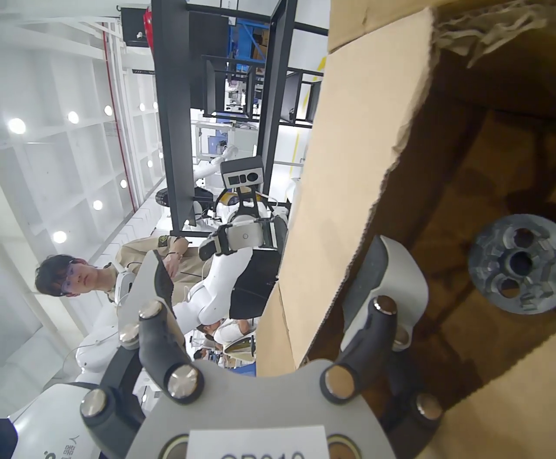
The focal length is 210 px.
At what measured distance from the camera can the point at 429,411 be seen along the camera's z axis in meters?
0.060

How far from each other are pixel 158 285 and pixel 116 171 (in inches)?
248.13

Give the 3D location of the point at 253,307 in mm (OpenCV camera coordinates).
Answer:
(-79, 337, 912)

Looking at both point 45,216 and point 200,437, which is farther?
point 45,216

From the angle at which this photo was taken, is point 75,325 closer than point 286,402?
No

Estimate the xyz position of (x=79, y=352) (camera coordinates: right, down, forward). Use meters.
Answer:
(-0.426, 0.270, 0.447)

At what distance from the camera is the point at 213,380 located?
0.062 metres

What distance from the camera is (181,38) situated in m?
0.624

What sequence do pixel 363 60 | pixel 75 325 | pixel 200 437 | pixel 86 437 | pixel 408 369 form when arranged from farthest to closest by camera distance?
pixel 75 325, pixel 86 437, pixel 363 60, pixel 408 369, pixel 200 437

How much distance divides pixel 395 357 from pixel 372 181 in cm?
7.1

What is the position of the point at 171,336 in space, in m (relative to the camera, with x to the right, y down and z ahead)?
(-0.034, 0.037, 0.072)

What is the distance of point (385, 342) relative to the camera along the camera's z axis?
6.7cm

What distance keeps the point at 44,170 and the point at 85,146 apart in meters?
1.105

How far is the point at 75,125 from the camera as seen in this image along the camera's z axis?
3884 mm

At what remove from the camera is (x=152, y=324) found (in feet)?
0.238

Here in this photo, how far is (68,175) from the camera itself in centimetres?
392.2

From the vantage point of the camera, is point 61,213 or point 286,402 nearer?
point 286,402

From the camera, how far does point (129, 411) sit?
63mm

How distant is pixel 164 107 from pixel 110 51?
17.535 feet

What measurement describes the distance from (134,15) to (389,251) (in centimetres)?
380.5

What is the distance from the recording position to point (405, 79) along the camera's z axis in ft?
0.246

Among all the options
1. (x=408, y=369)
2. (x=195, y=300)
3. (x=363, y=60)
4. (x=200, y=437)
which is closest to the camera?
(x=200, y=437)

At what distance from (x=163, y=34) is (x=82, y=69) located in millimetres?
5435
